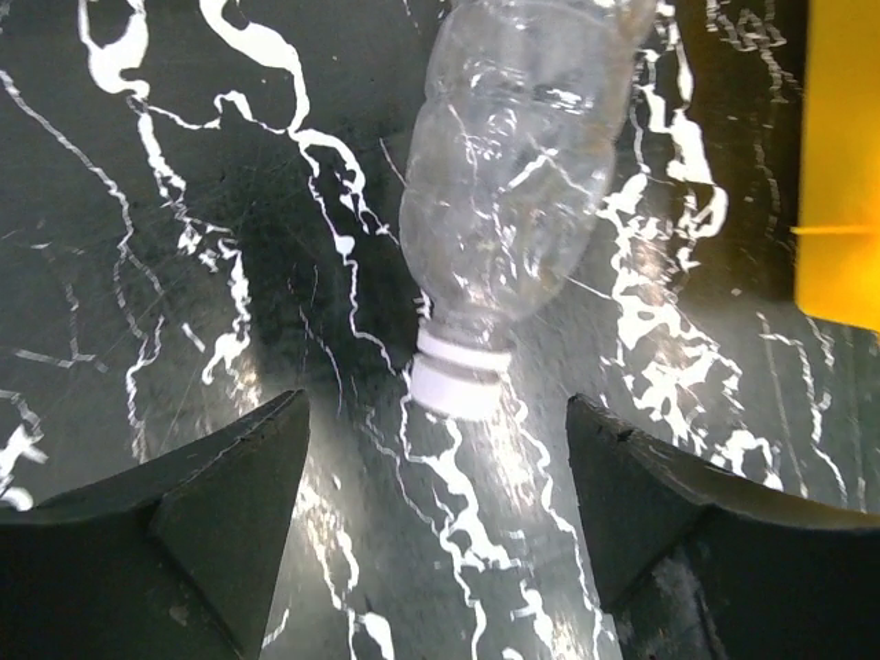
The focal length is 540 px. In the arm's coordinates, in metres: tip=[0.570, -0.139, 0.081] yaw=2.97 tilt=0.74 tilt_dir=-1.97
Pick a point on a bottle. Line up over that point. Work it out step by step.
Bottle: pixel (530, 76)
Where the gripper would land: (423, 387)
Offset right in the image ≈ 0.024 m
Offset up in the image ≈ 0.088 m
Image right, in the arm's axes = (cos(yaw), sin(yaw)) = (cos(2.97), sin(2.97)) = (-0.985, 0.171)
Image up, in the arm's axes = (-sin(yaw), cos(yaw)) = (-0.171, -0.985)
Move = offset right × image right + offset up × image up = 0.024 × (-0.985, 0.171) + 0.088 × (-0.171, -0.985) = (-0.039, -0.083) m
New position = tip + move = (0.570, -0.139) + (-0.039, -0.083) = (0.531, -0.222) m
Length of the move = √((-0.039)² + (-0.083)²) = 0.092 m
Lined up before the move (within 0.02 m)? 0.092 ≥ 0.02, so no
